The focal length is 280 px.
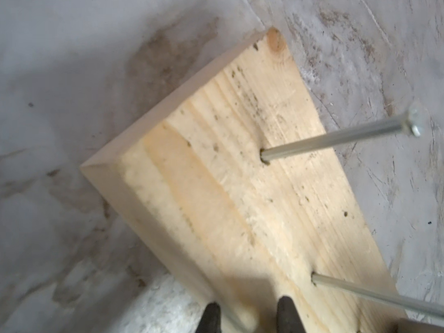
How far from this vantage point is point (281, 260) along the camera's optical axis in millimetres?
98

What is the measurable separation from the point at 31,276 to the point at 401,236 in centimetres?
29.3

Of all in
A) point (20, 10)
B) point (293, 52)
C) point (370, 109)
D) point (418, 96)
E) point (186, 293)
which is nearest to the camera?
point (20, 10)

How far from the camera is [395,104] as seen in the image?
0.265 m

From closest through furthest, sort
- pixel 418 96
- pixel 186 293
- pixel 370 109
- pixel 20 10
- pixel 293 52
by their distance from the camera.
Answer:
pixel 20 10
pixel 186 293
pixel 293 52
pixel 370 109
pixel 418 96

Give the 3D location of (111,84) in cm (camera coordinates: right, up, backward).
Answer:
(-3.9, 2.8, -10.3)

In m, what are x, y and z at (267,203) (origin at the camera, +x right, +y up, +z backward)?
(0.016, -0.012, -0.094)

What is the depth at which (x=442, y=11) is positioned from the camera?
0.390 meters

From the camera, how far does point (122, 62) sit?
105mm

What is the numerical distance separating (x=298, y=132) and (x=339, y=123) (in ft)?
0.366

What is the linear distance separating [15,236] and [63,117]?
1.41 inches

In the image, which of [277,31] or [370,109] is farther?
[370,109]

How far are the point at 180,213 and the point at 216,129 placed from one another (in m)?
0.025

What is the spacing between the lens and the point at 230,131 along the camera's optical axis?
0.085 m

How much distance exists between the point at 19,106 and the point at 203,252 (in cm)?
6.8

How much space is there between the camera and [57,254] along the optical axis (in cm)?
9.2

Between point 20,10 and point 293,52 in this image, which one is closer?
point 20,10

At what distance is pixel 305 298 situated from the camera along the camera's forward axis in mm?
105

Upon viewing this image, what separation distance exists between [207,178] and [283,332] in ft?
0.151

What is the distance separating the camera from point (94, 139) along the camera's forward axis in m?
0.099

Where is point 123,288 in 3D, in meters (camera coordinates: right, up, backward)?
(-0.035, -0.041, -0.104)

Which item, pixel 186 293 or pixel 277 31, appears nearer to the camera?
pixel 277 31

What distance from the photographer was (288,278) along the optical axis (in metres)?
0.100
